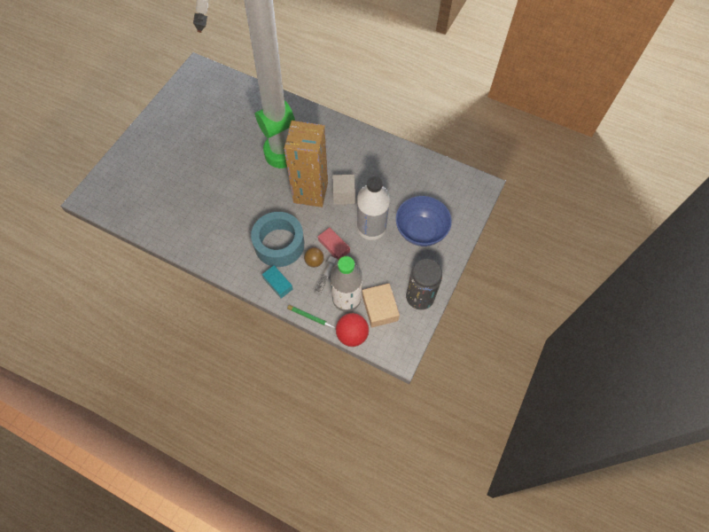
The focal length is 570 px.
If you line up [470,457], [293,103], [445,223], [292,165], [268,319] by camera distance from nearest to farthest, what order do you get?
1. [292,165]
2. [445,223]
3. [293,103]
4. [470,457]
5. [268,319]

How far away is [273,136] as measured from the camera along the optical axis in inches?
49.40

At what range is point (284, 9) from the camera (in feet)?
8.57

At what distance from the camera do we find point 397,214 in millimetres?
1232

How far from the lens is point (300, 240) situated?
120.0 cm

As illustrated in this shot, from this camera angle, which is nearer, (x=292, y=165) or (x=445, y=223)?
(x=292, y=165)

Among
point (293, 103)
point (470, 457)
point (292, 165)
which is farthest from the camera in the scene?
point (470, 457)

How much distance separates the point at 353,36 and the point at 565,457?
2.03m

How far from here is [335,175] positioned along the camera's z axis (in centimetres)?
127.2

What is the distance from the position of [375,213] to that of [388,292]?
163mm

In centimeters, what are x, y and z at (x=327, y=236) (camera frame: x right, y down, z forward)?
(-5.9, -6.5, 123.7)

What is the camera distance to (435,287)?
3.571 ft

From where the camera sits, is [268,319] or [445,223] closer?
[445,223]

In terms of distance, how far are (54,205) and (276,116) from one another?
4.495ft

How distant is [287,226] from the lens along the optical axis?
1.25m

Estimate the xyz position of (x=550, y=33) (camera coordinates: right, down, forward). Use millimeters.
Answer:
(691, -819, 2003)

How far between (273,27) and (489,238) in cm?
132.9

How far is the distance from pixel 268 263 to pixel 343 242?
0.545ft

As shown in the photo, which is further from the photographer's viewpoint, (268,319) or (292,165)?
(268,319)

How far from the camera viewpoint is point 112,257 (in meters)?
2.06

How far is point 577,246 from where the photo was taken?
2.09 metres

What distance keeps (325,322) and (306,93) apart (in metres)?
1.50

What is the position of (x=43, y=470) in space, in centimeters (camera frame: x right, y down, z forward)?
(-95.4, 62.7, 174.7)
